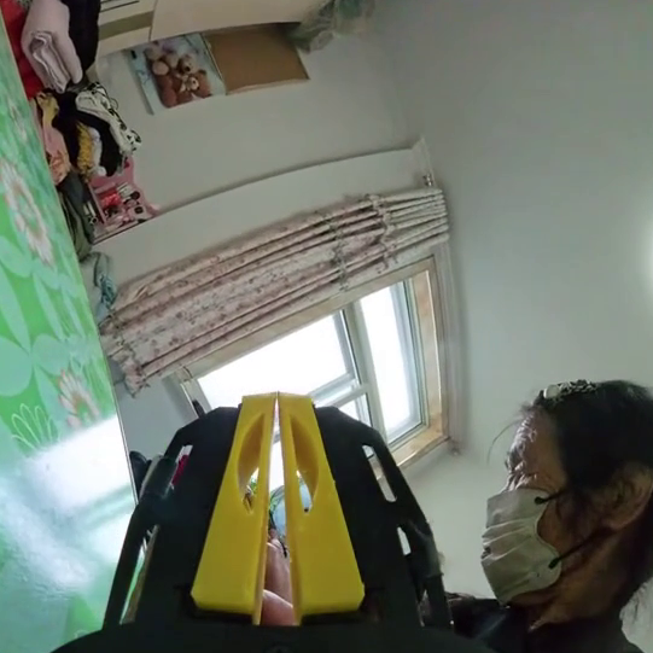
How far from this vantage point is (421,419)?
374.7 cm

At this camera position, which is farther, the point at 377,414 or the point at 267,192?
the point at 377,414

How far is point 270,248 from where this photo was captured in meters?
2.03

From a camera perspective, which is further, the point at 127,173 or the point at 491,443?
the point at 491,443

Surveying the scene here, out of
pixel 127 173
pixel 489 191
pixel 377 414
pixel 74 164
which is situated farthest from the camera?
pixel 377 414

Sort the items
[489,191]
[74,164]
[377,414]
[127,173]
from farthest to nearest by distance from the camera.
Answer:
[377,414] > [489,191] > [127,173] > [74,164]

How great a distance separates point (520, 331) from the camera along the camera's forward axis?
2633 mm

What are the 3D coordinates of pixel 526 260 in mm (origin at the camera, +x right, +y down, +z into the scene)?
(1511, -551, 2379)

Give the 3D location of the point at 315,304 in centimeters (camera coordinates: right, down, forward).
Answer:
(-7.5, -15.4, 242.1)

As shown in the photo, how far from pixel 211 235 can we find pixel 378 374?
2061mm

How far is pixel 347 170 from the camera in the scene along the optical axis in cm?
242.5

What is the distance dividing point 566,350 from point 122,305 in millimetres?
3051

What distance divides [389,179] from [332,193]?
555 millimetres

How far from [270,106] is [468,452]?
12.517 feet

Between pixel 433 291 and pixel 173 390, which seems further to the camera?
pixel 433 291

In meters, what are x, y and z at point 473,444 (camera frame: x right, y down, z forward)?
(1.685, 1.229, 3.498)

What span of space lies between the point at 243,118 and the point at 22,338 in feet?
7.86

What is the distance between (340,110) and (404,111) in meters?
0.64

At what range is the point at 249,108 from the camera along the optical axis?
206.4 centimetres

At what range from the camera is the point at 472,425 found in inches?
135.46

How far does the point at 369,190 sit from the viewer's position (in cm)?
252.6

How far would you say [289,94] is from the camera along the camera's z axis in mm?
2179

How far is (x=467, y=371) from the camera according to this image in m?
3.28
